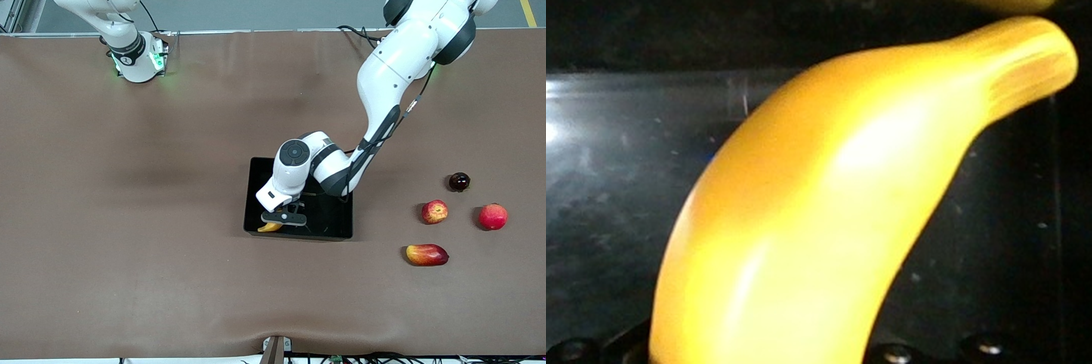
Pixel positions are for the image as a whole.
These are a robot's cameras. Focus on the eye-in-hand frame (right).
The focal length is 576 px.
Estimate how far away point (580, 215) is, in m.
0.168
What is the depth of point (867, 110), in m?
0.100
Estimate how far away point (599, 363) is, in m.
0.111
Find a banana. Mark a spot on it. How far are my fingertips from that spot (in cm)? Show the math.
Where the fingertips would meet: at (745, 323), depth ≈ 16.4 cm
Banana: at (822, 234), depth ≈ 9.5 cm
Ahead = object depth − fingertip depth = 9.5 − 16.4 = -6.9 cm
Right of the fingertips ≈ 1.7 cm
Down from the fingertips ≈ -4.1 cm
Total distance = √(ahead² + right² + down²) = √((-6.9)² + 1.7² + (-4.1)²) = 8.2 cm
